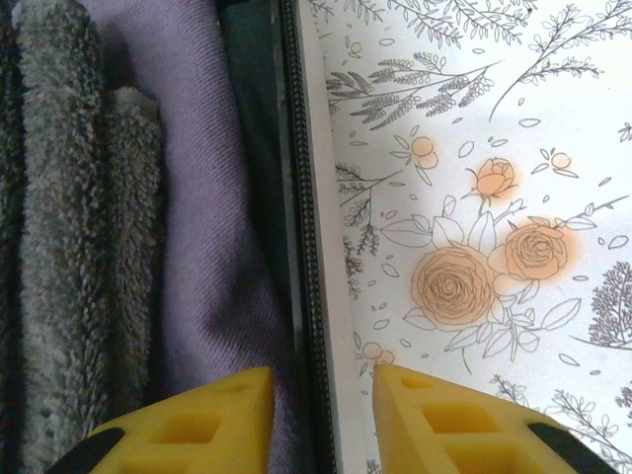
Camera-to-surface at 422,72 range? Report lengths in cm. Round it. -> 20
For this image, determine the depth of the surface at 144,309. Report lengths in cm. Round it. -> 11
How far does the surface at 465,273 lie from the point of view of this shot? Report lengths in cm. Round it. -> 19
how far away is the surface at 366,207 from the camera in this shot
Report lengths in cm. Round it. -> 20
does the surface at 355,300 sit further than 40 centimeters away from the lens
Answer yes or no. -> No
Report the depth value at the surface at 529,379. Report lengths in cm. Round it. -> 18
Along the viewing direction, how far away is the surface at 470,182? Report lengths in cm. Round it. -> 19
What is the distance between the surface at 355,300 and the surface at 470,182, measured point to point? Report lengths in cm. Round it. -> 8
